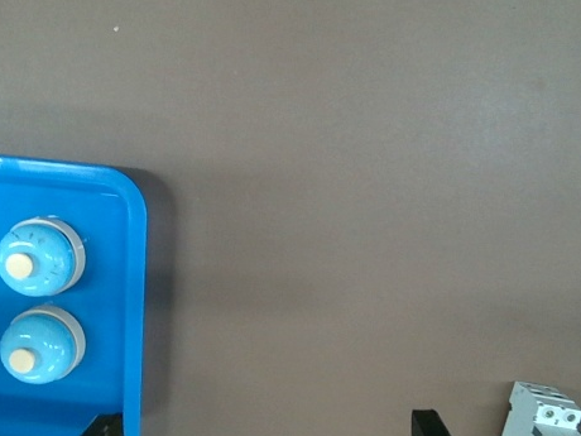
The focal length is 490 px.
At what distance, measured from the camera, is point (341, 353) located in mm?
412

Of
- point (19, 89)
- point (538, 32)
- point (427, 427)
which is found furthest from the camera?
point (19, 89)

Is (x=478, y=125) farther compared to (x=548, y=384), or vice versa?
(x=548, y=384)

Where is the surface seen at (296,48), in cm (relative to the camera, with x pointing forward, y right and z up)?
(38.0, 0.5, 12.9)

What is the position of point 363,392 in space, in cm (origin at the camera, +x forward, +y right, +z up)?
(41.6, 6.3, -15.1)

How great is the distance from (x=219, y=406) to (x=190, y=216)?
170 mm

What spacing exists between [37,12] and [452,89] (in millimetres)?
326

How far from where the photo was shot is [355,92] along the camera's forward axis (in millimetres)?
382

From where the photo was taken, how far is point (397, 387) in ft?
1.356

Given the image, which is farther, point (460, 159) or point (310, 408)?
point (310, 408)

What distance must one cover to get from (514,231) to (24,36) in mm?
417

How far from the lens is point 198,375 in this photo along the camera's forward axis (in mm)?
422

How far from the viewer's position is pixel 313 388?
0.418m

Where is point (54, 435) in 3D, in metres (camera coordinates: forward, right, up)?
(0.422, -0.207, -0.191)

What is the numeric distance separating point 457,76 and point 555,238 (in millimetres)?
152

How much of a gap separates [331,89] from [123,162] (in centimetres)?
17.6

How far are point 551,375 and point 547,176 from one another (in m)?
0.170

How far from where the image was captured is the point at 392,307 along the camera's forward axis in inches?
15.90

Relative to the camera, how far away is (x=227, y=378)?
0.421 m

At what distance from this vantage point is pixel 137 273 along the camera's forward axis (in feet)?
1.243

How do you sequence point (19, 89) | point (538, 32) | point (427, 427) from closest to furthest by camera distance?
1. point (427, 427)
2. point (538, 32)
3. point (19, 89)

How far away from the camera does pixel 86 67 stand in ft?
1.280

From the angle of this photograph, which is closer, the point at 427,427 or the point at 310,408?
the point at 427,427
